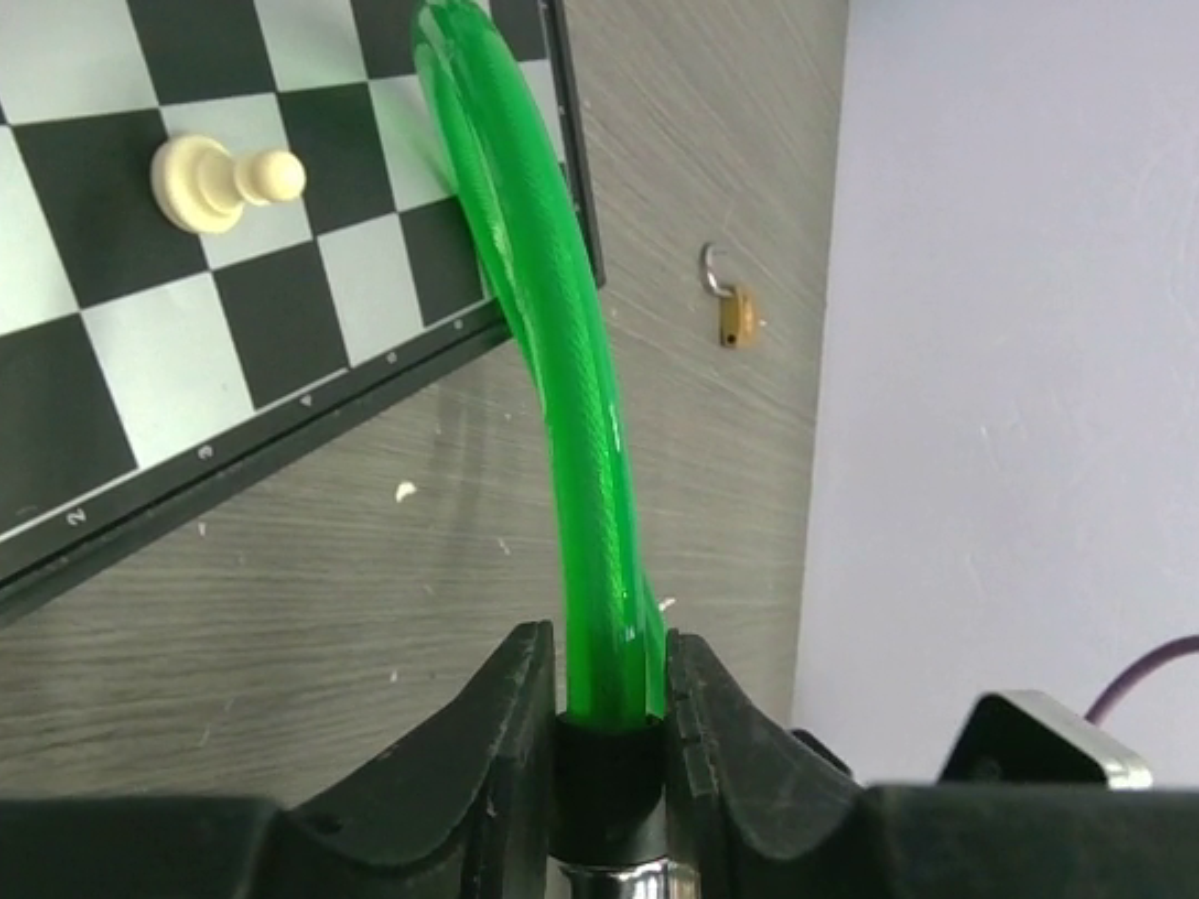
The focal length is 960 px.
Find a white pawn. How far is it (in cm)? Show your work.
Pixel: (208, 181)
Edge pixels: (153, 183), (305, 183)
Size in the image = 305 − 153 = 152 px
Physical size ≈ 3.3 cm
Distance = focal length × physical size ÷ size in the image = 960 × 3.3 ÷ 152 = 20.8 cm
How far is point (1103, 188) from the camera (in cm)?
73.3
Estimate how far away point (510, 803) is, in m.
0.081
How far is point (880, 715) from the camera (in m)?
0.773
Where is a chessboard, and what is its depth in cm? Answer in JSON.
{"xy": [5, 369], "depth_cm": 18.1}
